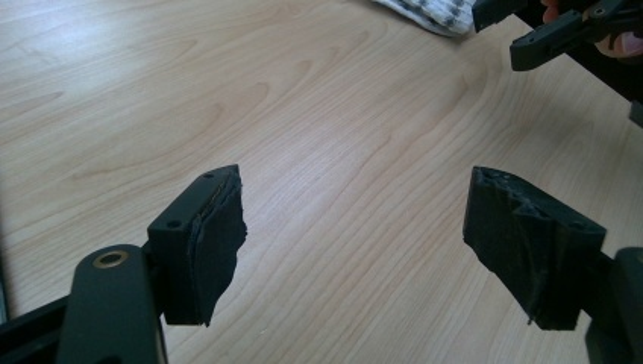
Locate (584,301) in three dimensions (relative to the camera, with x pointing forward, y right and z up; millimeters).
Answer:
(69, 56, -25)

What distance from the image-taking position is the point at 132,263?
66 millimetres

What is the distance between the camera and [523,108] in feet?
1.09

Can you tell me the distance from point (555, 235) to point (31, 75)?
0.27 metres

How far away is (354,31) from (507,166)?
7.36 inches

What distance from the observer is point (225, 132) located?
0.717ft

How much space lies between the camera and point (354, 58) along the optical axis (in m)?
0.29

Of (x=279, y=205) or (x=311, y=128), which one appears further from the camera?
(x=311, y=128)

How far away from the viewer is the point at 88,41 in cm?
22.4

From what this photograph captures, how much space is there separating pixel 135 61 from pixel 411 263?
232mm

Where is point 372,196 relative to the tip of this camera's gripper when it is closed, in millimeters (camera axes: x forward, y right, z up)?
(114, 26, -4)

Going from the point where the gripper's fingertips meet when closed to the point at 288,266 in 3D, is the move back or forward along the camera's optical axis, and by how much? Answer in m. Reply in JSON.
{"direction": "forward", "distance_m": 0.075}

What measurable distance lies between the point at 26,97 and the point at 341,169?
0.20 m

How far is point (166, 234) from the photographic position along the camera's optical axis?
0.07 m

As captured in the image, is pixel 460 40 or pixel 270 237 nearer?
pixel 270 237

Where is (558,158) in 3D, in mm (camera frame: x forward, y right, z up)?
(309, 227, 21)

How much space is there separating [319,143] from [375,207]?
0.06 m

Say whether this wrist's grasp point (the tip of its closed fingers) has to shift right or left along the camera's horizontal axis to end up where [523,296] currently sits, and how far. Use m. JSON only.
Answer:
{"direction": "right", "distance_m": 0.037}

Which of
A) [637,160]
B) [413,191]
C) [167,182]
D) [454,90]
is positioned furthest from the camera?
[637,160]

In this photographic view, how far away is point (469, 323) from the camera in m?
0.20

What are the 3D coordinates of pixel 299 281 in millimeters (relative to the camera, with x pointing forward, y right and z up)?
(185, -11, -56)

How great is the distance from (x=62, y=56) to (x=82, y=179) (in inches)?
3.74

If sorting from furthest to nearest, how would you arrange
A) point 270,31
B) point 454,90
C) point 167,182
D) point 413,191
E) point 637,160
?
point 637,160 → point 454,90 → point 270,31 → point 413,191 → point 167,182

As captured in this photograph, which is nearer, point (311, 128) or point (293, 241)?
point (293, 241)

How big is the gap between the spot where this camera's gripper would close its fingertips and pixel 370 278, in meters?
0.10

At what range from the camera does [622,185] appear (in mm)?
317

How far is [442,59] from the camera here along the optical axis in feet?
1.10
